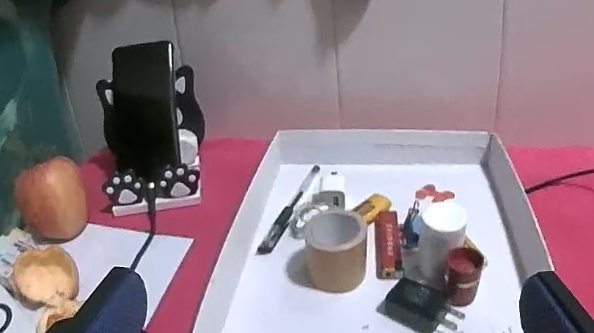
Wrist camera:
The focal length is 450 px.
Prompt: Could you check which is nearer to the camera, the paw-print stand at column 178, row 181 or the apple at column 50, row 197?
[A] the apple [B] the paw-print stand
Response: [A] the apple

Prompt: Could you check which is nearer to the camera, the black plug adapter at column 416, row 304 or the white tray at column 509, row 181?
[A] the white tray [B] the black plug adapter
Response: [B] the black plug adapter

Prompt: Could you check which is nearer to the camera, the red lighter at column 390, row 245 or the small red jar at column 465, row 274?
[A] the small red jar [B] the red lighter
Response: [A] the small red jar

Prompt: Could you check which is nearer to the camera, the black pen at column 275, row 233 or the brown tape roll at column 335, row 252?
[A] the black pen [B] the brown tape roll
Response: [B] the brown tape roll

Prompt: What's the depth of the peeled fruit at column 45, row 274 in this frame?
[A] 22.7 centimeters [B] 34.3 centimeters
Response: [B] 34.3 centimeters

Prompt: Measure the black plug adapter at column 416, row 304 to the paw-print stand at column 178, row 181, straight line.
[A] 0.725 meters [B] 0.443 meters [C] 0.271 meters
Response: [C] 0.271 meters

